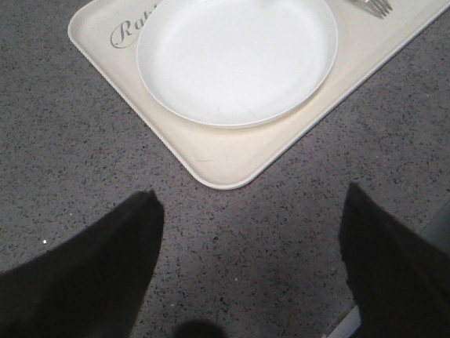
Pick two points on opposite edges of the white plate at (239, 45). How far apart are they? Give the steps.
Physical size ≈ 18.2 cm
Edges: (138, 48), (336, 48)
Apparent size = 336 - 138 = 198 px
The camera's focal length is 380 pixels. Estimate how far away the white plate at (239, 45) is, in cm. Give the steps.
Distance = focal length × physical size / apparent size = 380 × 18.2 / 198 = 34.9 cm
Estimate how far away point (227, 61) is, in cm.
36.2
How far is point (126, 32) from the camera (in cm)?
39.6
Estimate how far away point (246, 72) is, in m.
0.354
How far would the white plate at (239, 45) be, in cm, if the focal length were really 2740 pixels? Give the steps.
Distance = focal length × physical size / apparent size = 2740 × 18.2 / 198 = 251.9 cm
